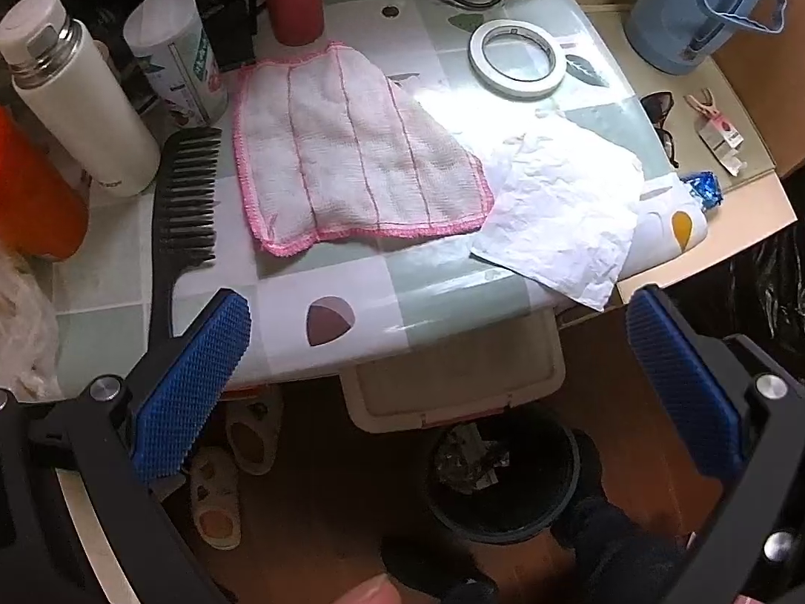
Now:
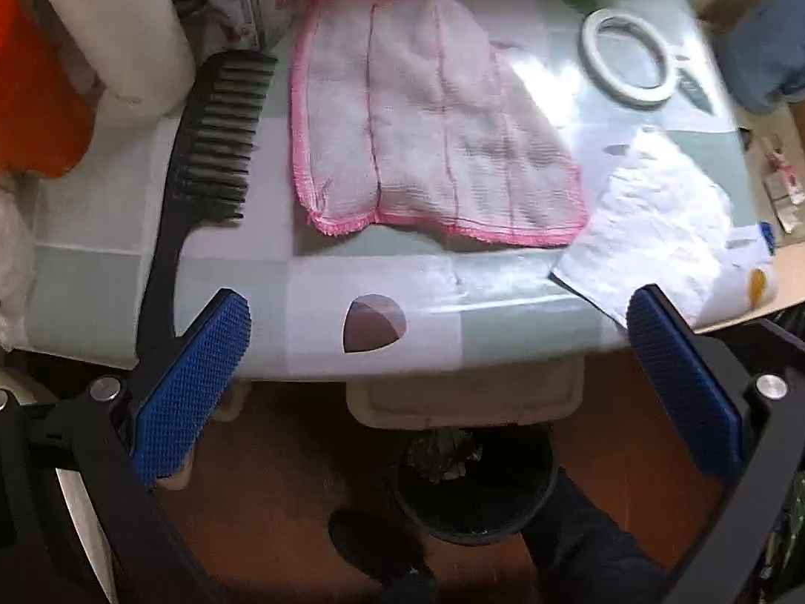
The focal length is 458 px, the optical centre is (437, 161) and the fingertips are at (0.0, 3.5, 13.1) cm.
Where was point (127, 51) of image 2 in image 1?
[103, 146]
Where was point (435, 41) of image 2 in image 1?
[341, 88]
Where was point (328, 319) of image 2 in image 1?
[292, 322]
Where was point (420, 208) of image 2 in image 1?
[349, 222]
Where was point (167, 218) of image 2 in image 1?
[157, 271]
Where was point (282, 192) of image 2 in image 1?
[242, 232]
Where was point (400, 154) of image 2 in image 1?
[325, 183]
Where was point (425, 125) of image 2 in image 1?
[343, 156]
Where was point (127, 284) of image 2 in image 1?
[135, 329]
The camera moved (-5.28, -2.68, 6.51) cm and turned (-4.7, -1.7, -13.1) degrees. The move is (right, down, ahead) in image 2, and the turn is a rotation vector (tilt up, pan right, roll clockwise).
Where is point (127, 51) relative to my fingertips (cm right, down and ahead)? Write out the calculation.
Same point in image 1: (103, 146)
Lens distortion: too large to triangulate
Depth ~ 21.5 cm
Right of the camera ~ -17.9 cm
Down from the camera ~ -6.4 cm
From the fingertips = (right, down, depth) - fingertips = (-17.9, -6.4, 21.5) - (0.0, 3.5, 13.1) = (-17.9, -9.9, 8.4) cm
Between the fingers? no
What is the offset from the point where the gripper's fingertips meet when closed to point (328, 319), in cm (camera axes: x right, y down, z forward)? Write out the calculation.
Same point in image 1: (292, 322)
Lens distortion: noticeable, but triangulation still works here
Corrected for the turn = (292, 322) rotated by (4.7, 1.7, 13.1) degrees = (282, 246)
Parallax in y = 246 - 319 = -73 px
Pixels from centre = 246 - 161 = 85 px
Depth = (focal length * move down - pixels from centre * move ahead) / parallax = (458 * (-2.68) - 85 * 6.51) / (-73) = (-1227.44 - 553.35) / (-73) = -1780.79 / (-73) = 24.4 cm
Right of the camera ~ -6.2 cm
Down from the camera ~ 9.0 cm
From the fingertips = (right, down, depth) - fingertips = (-6.2, 9.0, 24.4) - (0.0, 3.5, 13.1) = (-6.2, 5.5, 11.3) cm
Between the fingers? no
